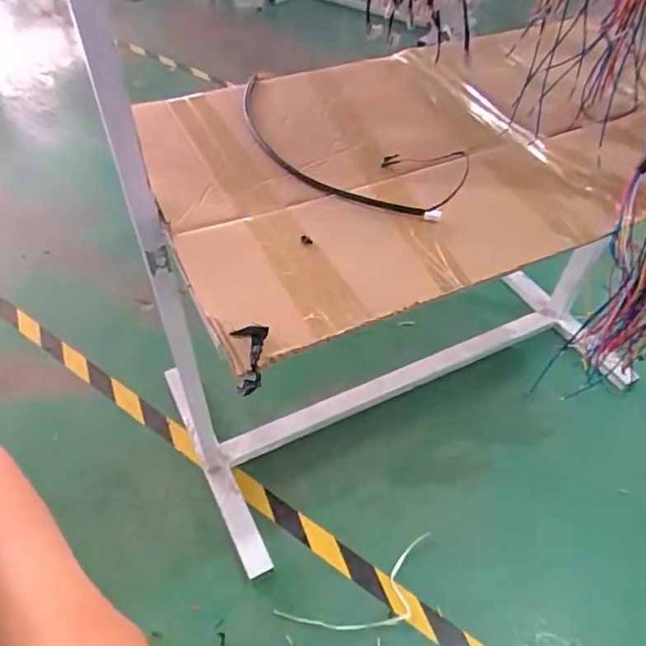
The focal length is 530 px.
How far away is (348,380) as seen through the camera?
51.04 inches

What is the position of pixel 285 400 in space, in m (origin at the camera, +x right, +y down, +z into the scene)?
(-0.090, 0.187, 1.263)

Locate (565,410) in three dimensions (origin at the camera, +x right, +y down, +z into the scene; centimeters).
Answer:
(49.7, 18.0, 107.9)

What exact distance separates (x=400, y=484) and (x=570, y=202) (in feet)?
2.061

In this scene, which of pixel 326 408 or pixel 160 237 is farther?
pixel 326 408

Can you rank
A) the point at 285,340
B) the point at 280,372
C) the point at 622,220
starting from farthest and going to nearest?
1. the point at 280,372
2. the point at 622,220
3. the point at 285,340

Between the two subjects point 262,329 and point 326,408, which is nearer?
point 262,329

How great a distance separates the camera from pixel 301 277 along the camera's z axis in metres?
0.545

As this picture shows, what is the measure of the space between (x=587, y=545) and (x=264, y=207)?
0.862 m

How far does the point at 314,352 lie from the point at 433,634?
635 millimetres

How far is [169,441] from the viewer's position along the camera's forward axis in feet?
3.586

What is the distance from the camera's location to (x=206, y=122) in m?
0.706

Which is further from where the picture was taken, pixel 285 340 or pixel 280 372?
pixel 280 372

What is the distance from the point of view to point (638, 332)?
2.443ft

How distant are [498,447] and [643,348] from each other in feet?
1.104

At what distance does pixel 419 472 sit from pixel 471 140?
0.638 meters

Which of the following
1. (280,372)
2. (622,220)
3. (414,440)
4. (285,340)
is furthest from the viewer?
(280,372)

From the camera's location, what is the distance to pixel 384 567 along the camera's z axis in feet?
3.060

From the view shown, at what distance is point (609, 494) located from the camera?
3.291 ft

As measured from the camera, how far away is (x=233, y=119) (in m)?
0.711

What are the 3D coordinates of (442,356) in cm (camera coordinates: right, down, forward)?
(27.2, 7.6, 120.3)

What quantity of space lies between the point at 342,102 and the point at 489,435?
2.355 ft

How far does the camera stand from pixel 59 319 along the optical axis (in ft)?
4.950
